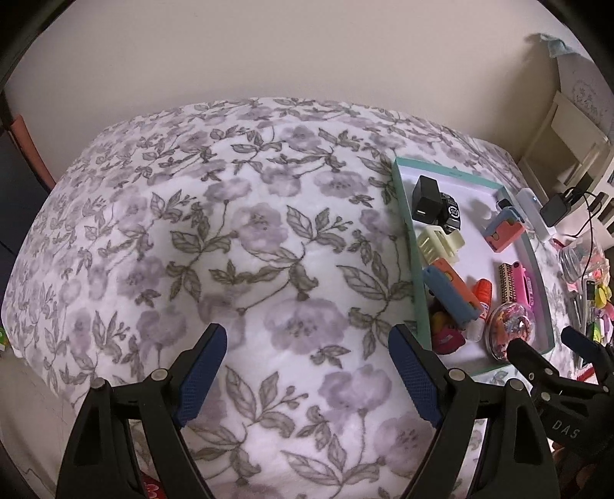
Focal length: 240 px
quick q: the spot at pixel <230, 167> under 70cm from the cam?
A. Yes
B. No
=> A
quick q: the spot at pixel <319, 381> under 15cm from the cam?
A. No
B. Yes
=> A
quick q: the spot at pixel <250, 193> under 40cm from the cam?
A. Yes
B. No
=> A
quick q: the spot at pixel <361, 377> under 9cm from the cam?
A. No
B. Yes
=> A
quick q: the spot at pixel <416, 81> under 30cm from the cam?
A. No
B. Yes
=> A
